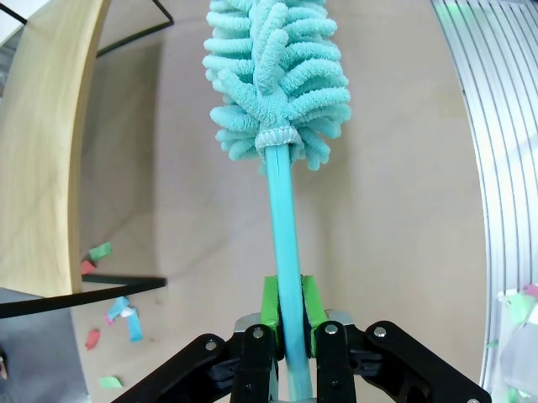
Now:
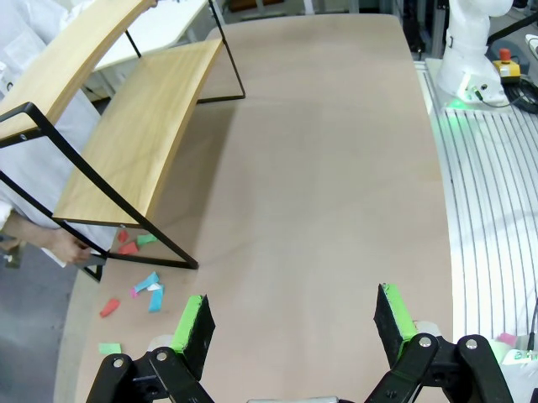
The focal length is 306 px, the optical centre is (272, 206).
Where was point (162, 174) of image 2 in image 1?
[71, 216]
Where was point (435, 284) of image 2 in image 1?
[468, 266]
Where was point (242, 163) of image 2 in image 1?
[186, 123]
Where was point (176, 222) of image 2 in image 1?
[126, 224]
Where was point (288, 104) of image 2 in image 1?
hidden
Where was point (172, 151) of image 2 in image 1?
[74, 173]
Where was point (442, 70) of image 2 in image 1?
out of view
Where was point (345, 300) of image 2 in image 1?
[358, 302]
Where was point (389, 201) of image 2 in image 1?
[402, 154]
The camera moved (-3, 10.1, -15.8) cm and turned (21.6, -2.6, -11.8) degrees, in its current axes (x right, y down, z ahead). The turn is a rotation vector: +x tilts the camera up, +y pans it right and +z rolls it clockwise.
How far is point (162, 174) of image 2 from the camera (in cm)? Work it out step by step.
Match in image 1: (71, 216)
Lens distortion: too large to triangulate
Estimated depth ≈ 38.2 cm
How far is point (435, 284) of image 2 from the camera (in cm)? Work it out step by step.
Match in image 1: (468, 266)
Lens distortion: too large to triangulate
Estimated depth ≈ 38.8 cm
